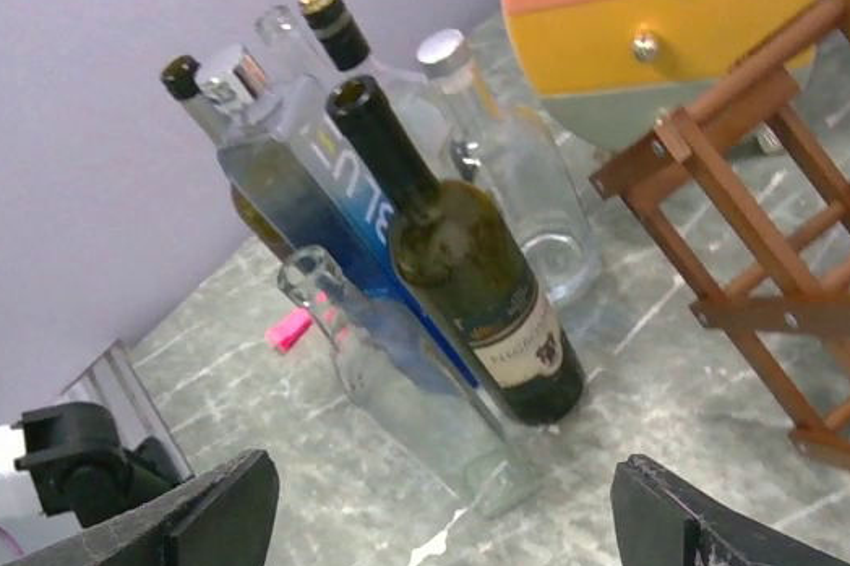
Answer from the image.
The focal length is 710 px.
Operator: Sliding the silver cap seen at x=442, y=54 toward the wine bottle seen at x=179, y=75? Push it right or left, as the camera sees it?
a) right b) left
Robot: b) left
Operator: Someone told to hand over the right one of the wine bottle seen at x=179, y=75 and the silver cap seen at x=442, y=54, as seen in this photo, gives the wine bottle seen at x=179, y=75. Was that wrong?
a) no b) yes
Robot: b) yes
